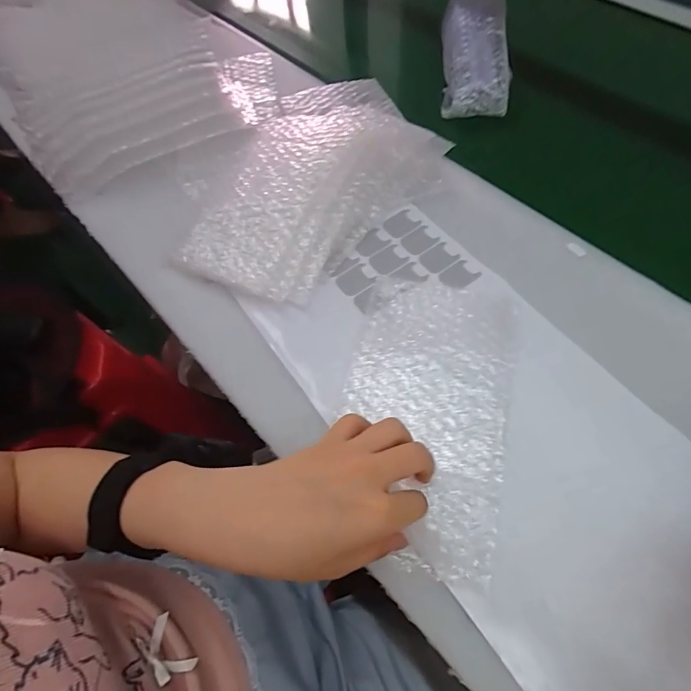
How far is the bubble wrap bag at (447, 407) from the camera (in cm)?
31.3
